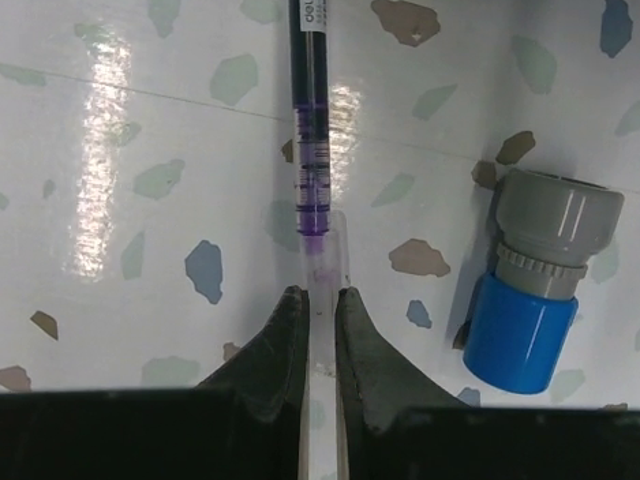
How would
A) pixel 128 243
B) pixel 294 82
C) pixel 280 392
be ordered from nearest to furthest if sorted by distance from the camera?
pixel 280 392
pixel 294 82
pixel 128 243

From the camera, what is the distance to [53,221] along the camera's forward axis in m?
0.153

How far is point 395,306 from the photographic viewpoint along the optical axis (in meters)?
0.175

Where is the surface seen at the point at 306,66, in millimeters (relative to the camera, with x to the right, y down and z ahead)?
(-3, -44, 134)

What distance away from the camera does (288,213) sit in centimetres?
16.2

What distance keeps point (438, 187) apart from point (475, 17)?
51mm

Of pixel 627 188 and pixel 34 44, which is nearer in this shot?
pixel 34 44

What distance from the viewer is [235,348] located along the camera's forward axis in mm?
170

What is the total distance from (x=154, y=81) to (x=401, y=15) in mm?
72

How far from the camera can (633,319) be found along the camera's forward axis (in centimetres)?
19.0

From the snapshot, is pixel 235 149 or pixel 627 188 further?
pixel 627 188

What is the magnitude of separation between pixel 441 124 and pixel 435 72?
0.050 ft

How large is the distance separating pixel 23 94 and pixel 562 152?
0.160 m

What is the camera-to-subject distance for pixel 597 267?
182mm

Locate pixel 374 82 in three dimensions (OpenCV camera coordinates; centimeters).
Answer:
(1.6, -4.6, 15.7)

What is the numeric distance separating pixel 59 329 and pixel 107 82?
0.074m

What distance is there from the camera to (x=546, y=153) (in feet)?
0.556

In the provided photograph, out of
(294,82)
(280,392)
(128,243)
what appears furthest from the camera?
(128,243)

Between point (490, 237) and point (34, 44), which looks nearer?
point (34, 44)

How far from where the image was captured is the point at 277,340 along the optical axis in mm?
104

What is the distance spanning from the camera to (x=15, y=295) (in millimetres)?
156

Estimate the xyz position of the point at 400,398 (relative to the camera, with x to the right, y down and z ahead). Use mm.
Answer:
(11, 22, 76)

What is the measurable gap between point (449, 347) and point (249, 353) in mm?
102
